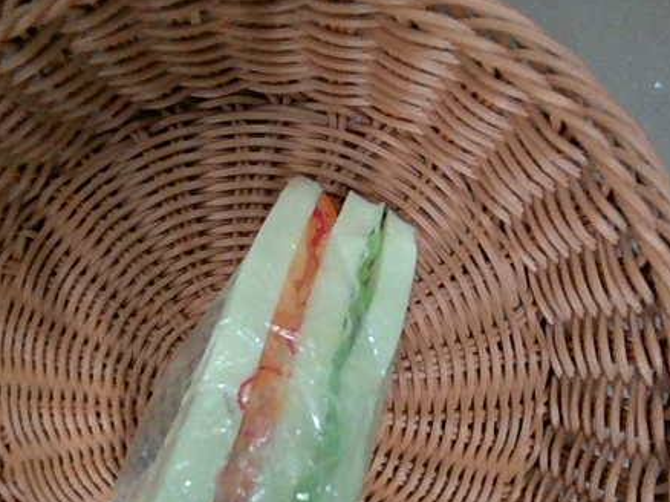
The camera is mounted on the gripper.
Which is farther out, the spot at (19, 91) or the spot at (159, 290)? The spot at (159, 290) is the farther one.
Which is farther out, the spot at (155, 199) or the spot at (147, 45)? The spot at (155, 199) is the farther one.
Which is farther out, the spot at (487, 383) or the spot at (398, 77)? The spot at (487, 383) is the farther one.
